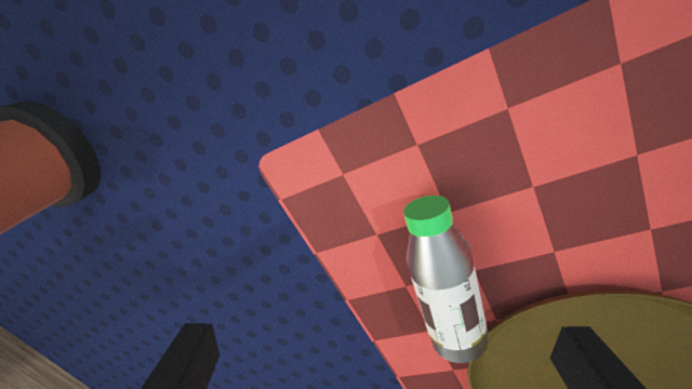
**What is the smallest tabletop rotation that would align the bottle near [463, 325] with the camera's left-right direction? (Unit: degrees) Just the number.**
71

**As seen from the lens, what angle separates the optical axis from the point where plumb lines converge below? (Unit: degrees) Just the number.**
32

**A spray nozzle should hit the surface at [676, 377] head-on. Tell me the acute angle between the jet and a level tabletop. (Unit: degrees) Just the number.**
90

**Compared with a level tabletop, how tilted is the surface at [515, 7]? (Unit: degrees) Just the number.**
0

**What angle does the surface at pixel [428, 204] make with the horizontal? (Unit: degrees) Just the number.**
90

